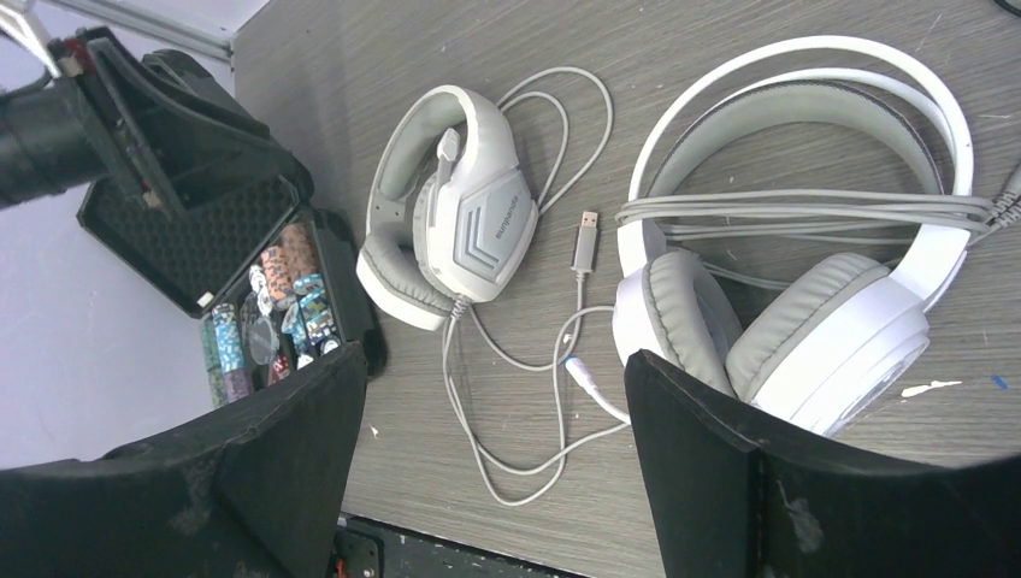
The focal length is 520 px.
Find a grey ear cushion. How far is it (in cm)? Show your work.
Pixel: (849, 271)
Edge pixels: (731, 379), (864, 256)
Span in the image = sqrt((864 - 731)^2 + (379 - 256)^2) = 181 px
True span: about 8.6 cm
Distance = focal length * true span / span in the image = 520 * 8.6 / 181 = 24.7 cm
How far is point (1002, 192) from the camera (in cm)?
26.6
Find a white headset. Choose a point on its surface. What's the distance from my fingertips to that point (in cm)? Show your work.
Where the fingertips would meet: at (493, 358), depth: about 14.9 cm
White headset: at (437, 258), depth: about 38.6 cm
Ahead = object depth - fingertip depth = 38.6 - 14.9 = 23.7 cm
Right of the fingertips: about -4.6 cm
Down from the fingertips: about -4.5 cm
Total distance = sqrt(ahead^2 + right^2 + down^2) = sqrt(23.7^2 + (-4.6)^2 + (-4.5)^2) = 24.6 cm
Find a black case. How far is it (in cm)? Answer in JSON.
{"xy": [193, 252], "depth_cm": 71.0}
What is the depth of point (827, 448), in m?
0.075
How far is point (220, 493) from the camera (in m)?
0.073
